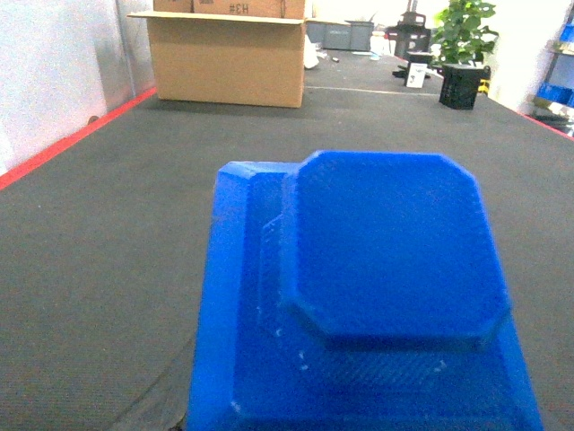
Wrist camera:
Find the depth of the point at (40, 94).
75.4 centimeters from the camera.

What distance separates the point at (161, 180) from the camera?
About 66.0 centimeters from the camera.

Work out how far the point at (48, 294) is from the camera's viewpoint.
I'd say 39.9 centimeters.

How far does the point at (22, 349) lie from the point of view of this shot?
That's 33.9 centimeters.

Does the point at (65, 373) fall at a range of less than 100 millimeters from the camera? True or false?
false

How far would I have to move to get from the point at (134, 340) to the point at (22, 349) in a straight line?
Just about 10.0 centimeters.

